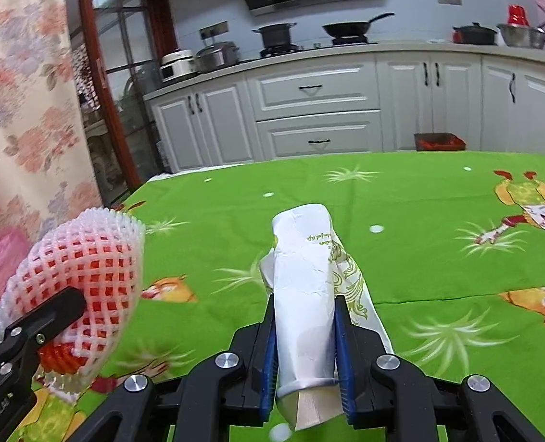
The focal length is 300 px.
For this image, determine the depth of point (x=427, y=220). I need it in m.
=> 0.259 m
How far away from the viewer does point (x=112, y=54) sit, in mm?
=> 1704 mm
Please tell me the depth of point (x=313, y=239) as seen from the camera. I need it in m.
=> 0.126 m
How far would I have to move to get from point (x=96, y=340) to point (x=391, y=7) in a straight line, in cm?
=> 221.1 cm
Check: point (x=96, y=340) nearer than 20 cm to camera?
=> yes
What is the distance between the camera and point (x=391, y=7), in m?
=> 1.499 m
